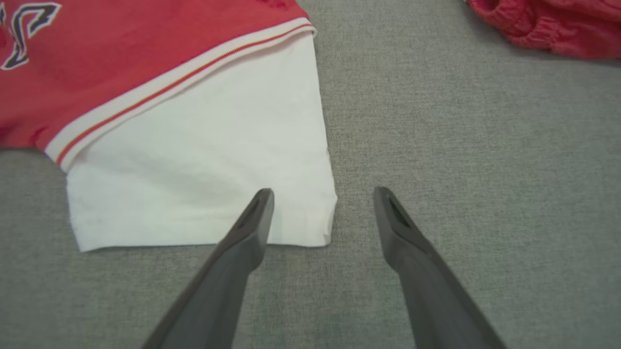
Between the point at (577, 322) and the point at (586, 75), the nearer to the camera turns out to be the point at (577, 322).
Between the point at (536, 268) and the point at (81, 66), the nearer to the camera turns out to be the point at (536, 268).
Between the point at (536, 268) and the point at (577, 322), the distance is 32 millimetres.
The point at (176, 65) is at a depth of 146 millimetres.
The point at (435, 194) has a depth from the camera of 133 millimetres.
